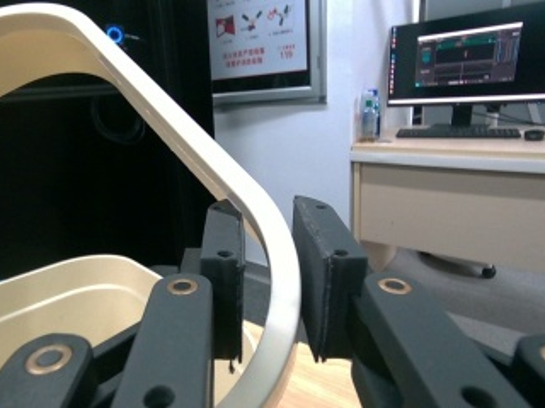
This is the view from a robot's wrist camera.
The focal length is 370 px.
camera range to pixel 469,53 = 1.56 meters
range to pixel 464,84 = 1.60 meters
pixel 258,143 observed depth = 1.75 meters
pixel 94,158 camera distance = 1.44 meters
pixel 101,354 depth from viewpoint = 0.06 meters
